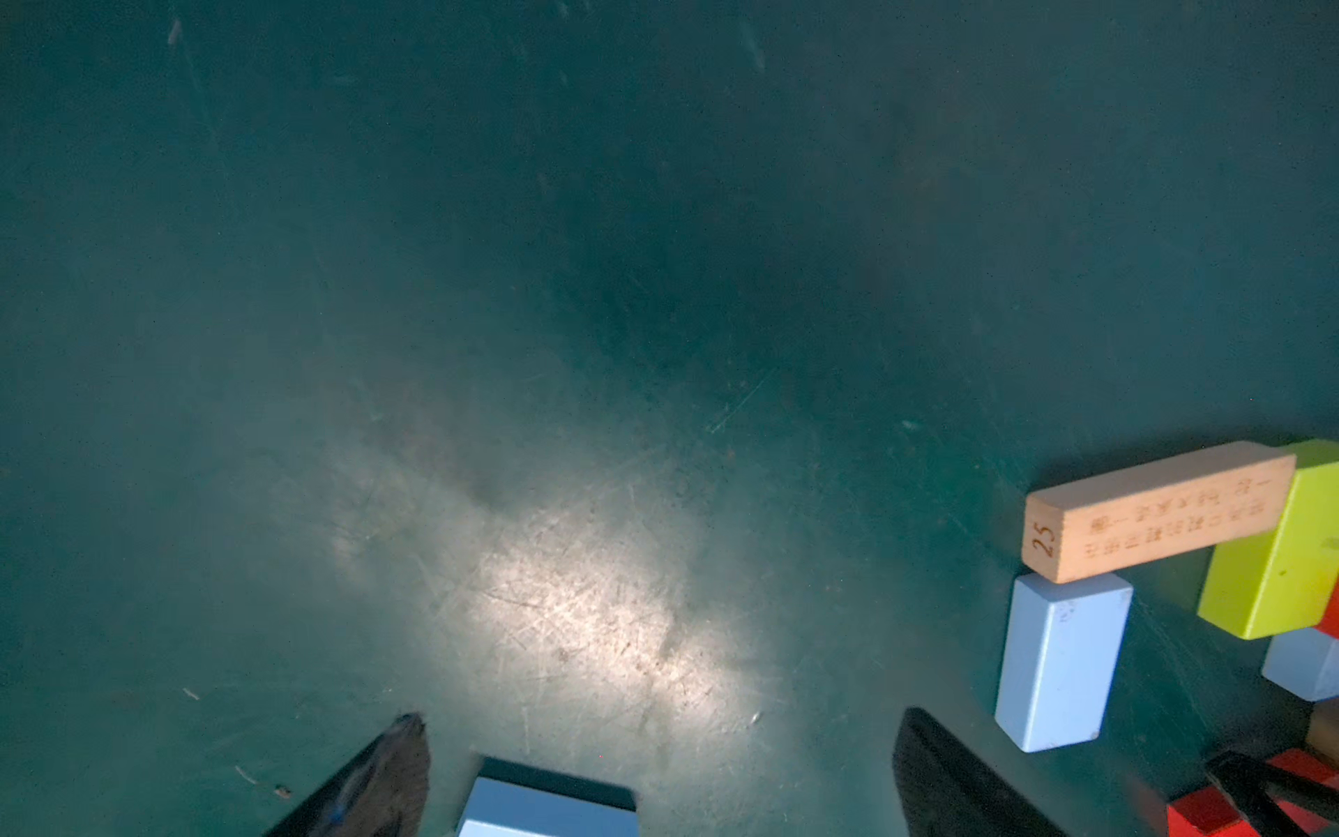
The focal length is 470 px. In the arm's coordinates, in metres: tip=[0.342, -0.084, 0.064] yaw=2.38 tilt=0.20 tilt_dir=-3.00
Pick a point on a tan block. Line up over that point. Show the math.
Tan block: pixel (1178, 503)
Going straight down, the gripper lands at: (644, 560)
Error right in the picture ≈ 0.160 m
Error up in the picture ≈ 0.015 m
Picture right, in the arm's axes = (cos(yaw), sin(yaw)) = (cos(2.38), sin(2.38)) = (-0.724, 0.690)
Picture up, in the arm's axes = (-sin(yaw), cos(yaw)) = (-0.690, -0.724)
Move = error right × picture right + error up × picture up = 0.160 × (-0.724, 0.690) + 0.015 × (-0.690, -0.724) = (-0.126, 0.100) m
Goal = tip + move = (0.342, -0.084) + (-0.126, 0.100) = (0.216, 0.016) m
Distance to move = √((-0.126)² + 0.100²) = 0.161 m
Lined up before moving (within 0.02 m)? 0.161 ≥ 0.02, so no
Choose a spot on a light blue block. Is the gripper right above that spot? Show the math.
Light blue block: pixel (1067, 620)
Going straight down, the gripper lands at: (644, 560)
Error right in the picture ≈ 0.134 m
Error up in the picture ≈ -0.022 m
Picture right, in the arm's axes = (cos(yaw), sin(yaw)) = (cos(2.38), sin(2.38)) = (-0.724, 0.690)
Picture up, in the arm's axes = (-sin(yaw), cos(yaw)) = (-0.690, -0.724)
Move = error right × picture right + error up × picture up = 0.134 × (-0.724, 0.690) + (-0.022) × (-0.690, -0.724) = (-0.082, 0.108) m
Goal = tip + move = (0.342, -0.084) + (-0.082, 0.108) = (0.260, 0.024) m
Distance to move = √((-0.082)² + 0.108²) = 0.136 m
Lined up (within 0.02 m)? 0.136 ≥ 0.02, so no
